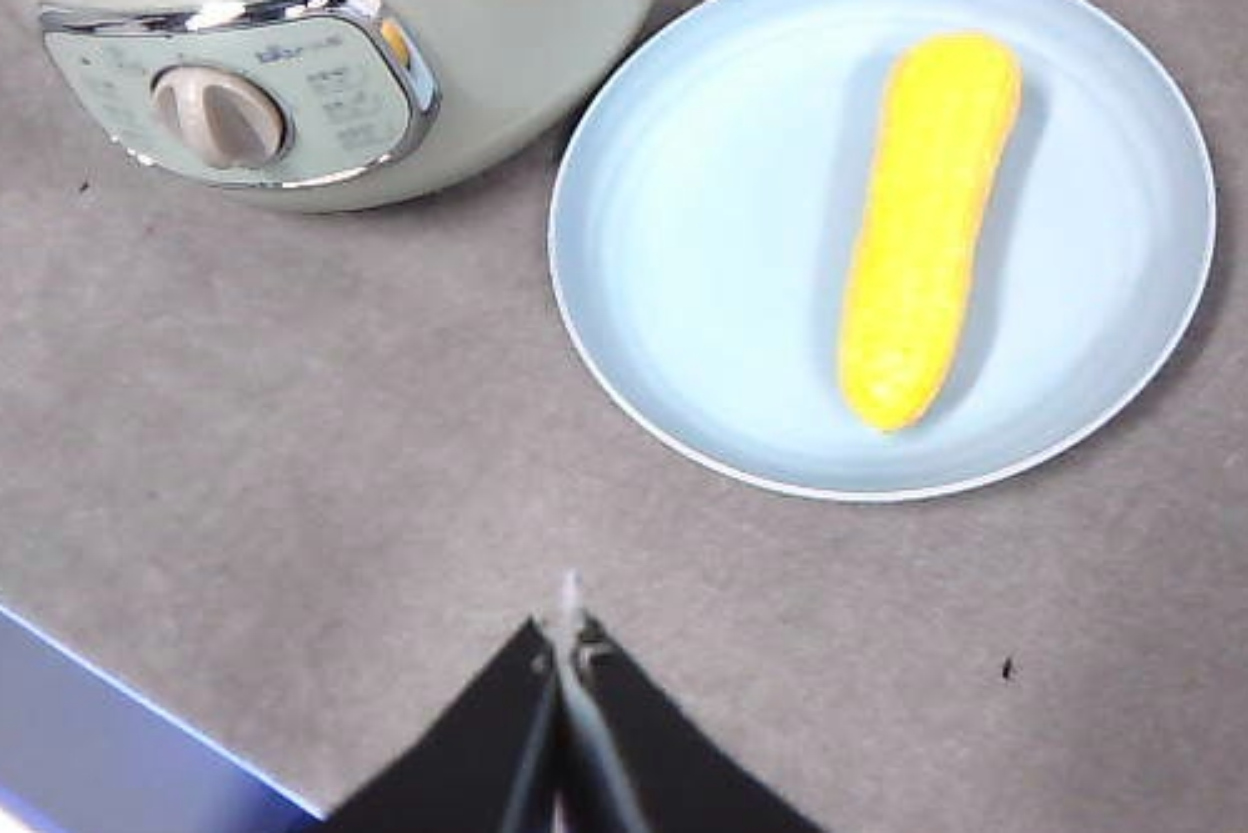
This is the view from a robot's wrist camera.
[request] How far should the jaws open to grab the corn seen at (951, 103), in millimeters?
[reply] Looks like 32 millimeters.
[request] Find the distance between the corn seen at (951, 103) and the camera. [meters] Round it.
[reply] Estimated at 0.35 meters.
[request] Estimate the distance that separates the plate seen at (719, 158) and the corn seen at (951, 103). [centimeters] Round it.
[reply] Around 8 centimeters.
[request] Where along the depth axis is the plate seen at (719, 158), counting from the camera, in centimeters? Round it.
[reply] Maybe 40 centimeters.
